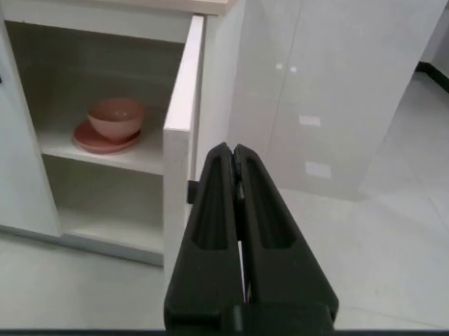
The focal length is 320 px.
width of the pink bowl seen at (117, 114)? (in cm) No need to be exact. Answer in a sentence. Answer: From the image, the width of the pink bowl seen at (117, 114) is estimated at 13 cm.
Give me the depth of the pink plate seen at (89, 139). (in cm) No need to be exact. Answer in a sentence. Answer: The pink plate seen at (89, 139) appears at a camera distance of 80 cm.
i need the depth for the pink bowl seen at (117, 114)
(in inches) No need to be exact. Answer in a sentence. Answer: The estimated depth of the pink bowl seen at (117, 114) from the camera is 34 in.
